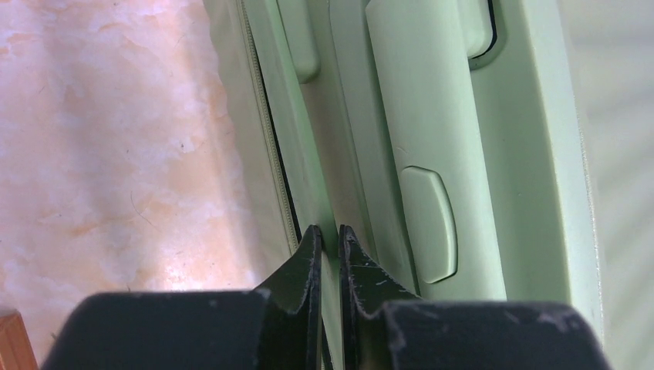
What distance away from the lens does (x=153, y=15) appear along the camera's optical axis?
0.919 ft

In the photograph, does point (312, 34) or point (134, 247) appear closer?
point (312, 34)

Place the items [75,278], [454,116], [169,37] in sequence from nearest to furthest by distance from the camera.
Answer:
[454,116], [75,278], [169,37]

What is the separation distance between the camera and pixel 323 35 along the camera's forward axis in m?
0.14

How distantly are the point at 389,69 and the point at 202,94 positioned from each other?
23.6cm

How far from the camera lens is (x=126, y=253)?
0.892 ft

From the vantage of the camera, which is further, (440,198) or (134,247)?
(134,247)

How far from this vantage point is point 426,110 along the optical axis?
0.360ft

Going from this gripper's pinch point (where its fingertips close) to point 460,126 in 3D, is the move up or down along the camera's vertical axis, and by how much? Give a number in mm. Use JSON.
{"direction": "up", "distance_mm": 38}

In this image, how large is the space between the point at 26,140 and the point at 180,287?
0.528 ft

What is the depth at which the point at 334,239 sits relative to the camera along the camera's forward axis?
0.380 ft

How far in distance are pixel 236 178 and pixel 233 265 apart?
83 millimetres

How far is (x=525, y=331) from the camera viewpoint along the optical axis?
0.03 meters

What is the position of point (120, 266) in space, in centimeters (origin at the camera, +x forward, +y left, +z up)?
(27.0, 17.3, -6.7)

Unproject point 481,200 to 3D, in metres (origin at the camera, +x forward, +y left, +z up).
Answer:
(0.110, -0.049, -0.005)

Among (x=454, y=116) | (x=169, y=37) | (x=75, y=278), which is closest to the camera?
(x=454, y=116)

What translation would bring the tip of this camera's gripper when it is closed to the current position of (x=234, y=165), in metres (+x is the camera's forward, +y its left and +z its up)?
(0.167, 0.093, 0.038)

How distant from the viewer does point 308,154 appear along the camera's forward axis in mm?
137

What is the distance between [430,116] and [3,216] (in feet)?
0.97

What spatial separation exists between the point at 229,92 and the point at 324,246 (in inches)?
9.79

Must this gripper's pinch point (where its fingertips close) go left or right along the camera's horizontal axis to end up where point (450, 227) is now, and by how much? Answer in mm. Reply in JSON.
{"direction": "right", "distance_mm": 40}

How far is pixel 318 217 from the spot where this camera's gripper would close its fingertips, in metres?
0.02

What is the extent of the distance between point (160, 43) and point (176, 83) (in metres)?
0.04

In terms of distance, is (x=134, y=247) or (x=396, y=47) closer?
(x=396, y=47)

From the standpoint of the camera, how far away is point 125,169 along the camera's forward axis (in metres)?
0.27

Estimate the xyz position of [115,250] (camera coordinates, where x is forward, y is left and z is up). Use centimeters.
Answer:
(26.8, 17.7, -5.3)

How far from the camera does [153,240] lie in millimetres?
282
